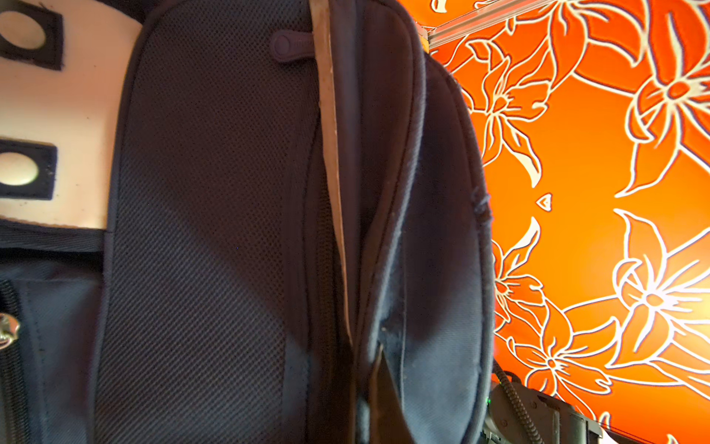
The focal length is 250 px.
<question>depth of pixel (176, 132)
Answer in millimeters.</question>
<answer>109 millimeters.</answer>
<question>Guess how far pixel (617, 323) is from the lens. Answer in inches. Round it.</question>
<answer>24 inches.</answer>
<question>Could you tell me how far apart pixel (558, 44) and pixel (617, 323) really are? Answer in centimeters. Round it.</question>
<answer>63 centimeters.</answer>
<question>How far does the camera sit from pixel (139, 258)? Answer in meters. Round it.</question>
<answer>0.11 meters.</answer>
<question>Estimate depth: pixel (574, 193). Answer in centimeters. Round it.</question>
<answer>60 centimeters.</answer>
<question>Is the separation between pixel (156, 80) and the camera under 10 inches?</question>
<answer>Yes.</answer>
